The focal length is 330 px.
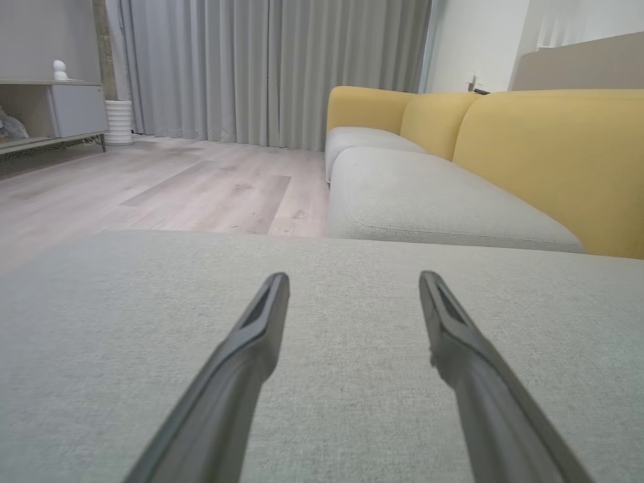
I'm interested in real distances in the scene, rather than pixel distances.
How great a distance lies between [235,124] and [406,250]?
3573 millimetres

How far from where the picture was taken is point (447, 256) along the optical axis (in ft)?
1.37

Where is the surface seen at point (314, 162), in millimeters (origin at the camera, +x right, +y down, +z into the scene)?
(-63, -715, 3030)

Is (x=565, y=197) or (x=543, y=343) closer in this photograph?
(x=543, y=343)

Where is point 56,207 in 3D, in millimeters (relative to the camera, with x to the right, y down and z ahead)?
(-1184, -150, 1538)

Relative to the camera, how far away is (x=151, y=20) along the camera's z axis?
3.28 m

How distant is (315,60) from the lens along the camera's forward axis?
336.1cm

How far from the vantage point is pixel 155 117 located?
3.60 meters

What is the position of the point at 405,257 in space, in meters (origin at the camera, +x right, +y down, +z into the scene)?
(0.106, 0.020, 0.408)

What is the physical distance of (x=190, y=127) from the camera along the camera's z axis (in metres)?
3.65

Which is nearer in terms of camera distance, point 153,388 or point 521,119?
point 153,388

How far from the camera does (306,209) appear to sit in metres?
1.75

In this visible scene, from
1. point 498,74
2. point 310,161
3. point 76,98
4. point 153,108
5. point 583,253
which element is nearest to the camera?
point 583,253

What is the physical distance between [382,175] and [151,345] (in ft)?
2.60

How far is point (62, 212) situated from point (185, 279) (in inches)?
59.20

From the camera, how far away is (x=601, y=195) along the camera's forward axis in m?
0.70

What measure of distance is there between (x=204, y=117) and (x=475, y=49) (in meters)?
2.70

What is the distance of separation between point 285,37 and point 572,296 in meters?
3.66

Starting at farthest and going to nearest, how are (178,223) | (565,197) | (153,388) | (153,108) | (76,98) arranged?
(153,108), (76,98), (178,223), (565,197), (153,388)

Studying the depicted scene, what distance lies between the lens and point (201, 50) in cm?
336.9

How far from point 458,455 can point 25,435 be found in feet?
0.80

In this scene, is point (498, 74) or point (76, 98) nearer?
point (498, 74)

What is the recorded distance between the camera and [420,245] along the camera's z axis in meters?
0.47
